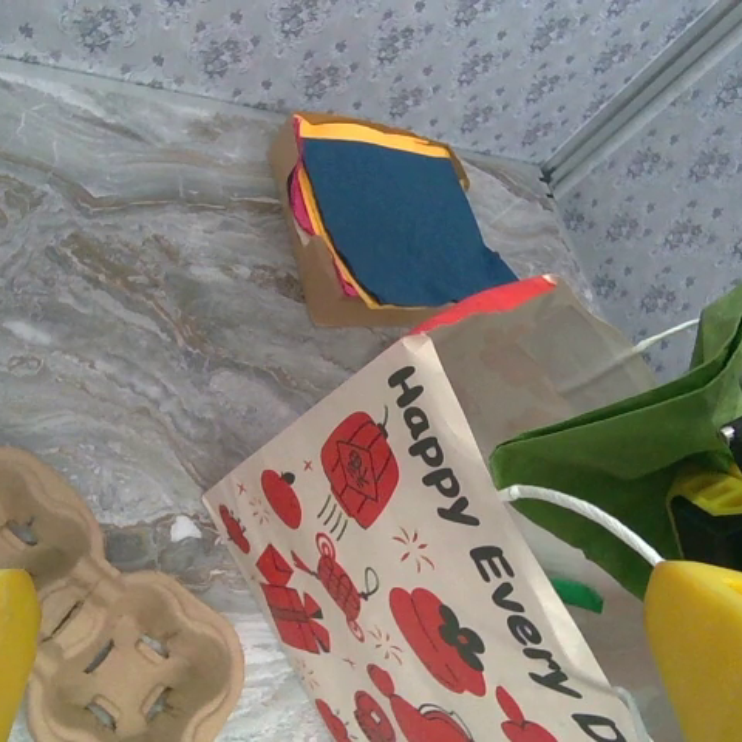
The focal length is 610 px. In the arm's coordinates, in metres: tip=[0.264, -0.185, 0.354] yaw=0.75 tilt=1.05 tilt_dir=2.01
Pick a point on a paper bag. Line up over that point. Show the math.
Paper bag: at (445, 574)
Where the gripper would land: (70, 688)
Error right in the picture ≈ 0.116 m
Error up in the picture ≈ 0.038 m
Picture right, in the arm's axes = (cos(yaw), sin(yaw)) = (cos(0.75), sin(0.75)) = (0.732, 0.682)
Picture up, in the arm's axes = (-sin(yaw), cos(yaw)) = (-0.682, 0.732)
Move = error right * picture right + error up * picture up = 0.116 * (0.732, 0.682) + 0.038 * (-0.682, 0.732) = (0.059, 0.107) m
Goal = tip + move = (0.264, -0.185) + (0.059, 0.107) = (0.323, -0.078) m
Distance to move = sqrt(0.059^2 + 0.107^2) = 0.122 m
Already lined up (within 0.02 m)? 0.122 >= 0.02, so no
